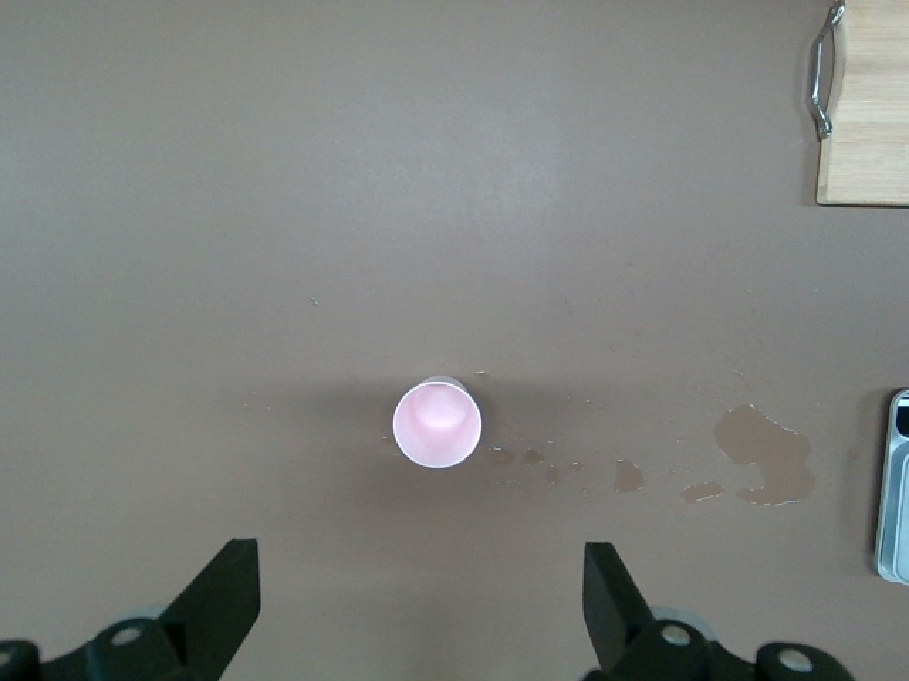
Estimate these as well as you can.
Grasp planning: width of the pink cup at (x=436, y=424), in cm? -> about 8.7 cm
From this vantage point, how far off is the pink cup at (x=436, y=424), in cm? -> about 55.0 cm
